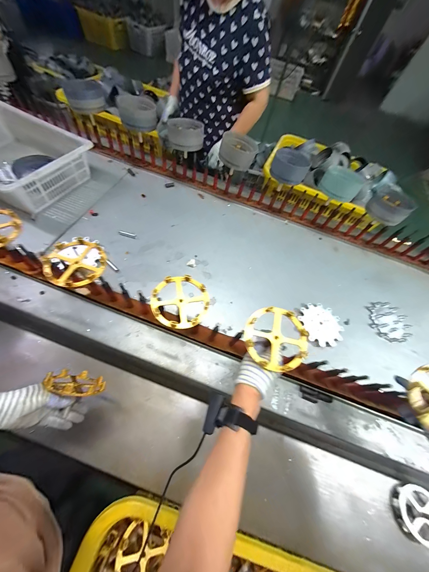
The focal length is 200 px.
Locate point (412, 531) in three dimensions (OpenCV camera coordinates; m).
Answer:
(0.566, 0.701, 0.583)

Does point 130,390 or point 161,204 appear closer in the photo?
point 130,390

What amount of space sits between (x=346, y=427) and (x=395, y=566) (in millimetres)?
370

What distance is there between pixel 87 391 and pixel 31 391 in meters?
0.098

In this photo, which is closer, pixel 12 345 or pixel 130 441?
pixel 130 441

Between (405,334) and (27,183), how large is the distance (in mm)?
1372

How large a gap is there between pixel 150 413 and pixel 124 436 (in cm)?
9.0

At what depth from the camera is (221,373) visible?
564 mm

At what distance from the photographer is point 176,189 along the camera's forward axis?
0.918m

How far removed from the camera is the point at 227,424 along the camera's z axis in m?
0.347

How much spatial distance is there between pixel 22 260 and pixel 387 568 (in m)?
1.317

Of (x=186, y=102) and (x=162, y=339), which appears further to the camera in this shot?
(x=186, y=102)

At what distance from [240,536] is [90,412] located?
0.499 m

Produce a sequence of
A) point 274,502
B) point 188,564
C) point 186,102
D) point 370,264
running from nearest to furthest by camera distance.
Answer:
1. point 188,564
2. point 274,502
3. point 370,264
4. point 186,102

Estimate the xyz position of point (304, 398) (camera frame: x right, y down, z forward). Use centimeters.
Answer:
(25.1, 31.3, 56.6)

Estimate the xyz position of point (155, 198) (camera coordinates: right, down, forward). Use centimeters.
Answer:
(-25.3, -38.0, 88.2)

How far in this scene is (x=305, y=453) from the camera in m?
0.626

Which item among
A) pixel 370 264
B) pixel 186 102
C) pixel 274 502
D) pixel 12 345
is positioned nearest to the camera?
pixel 274 502

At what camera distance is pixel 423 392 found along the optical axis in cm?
43.2

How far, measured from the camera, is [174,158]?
100.0 cm

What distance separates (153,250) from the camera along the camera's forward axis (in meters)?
0.737

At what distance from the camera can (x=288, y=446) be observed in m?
0.640

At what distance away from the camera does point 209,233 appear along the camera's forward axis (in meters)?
0.819
